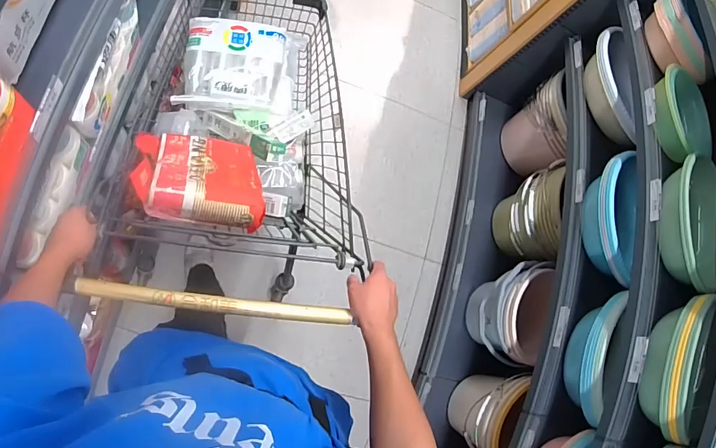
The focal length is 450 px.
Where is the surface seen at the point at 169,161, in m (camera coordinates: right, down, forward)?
(-0.383, -0.131, 0.852)

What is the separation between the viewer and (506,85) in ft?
5.912

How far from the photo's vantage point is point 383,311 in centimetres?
68.8

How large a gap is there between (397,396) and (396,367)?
0.176 ft

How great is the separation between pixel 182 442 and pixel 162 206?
21.60 inches

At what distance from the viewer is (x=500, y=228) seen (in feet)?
5.966

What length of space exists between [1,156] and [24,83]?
0.172 meters

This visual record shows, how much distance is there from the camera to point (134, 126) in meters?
1.137

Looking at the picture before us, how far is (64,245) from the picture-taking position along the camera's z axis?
54.7 cm

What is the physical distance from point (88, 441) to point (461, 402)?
156.6cm

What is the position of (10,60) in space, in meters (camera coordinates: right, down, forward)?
(-0.508, -0.257, 0.488)

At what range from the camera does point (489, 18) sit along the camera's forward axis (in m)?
1.924

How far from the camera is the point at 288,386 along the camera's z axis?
57.7cm

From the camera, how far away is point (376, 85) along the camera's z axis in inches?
76.35

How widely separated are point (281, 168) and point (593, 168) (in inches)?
39.62

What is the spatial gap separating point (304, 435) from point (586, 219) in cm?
110.1

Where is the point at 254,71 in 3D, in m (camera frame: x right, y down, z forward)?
(-0.271, -0.422, 1.155)

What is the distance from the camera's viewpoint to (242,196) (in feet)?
2.651
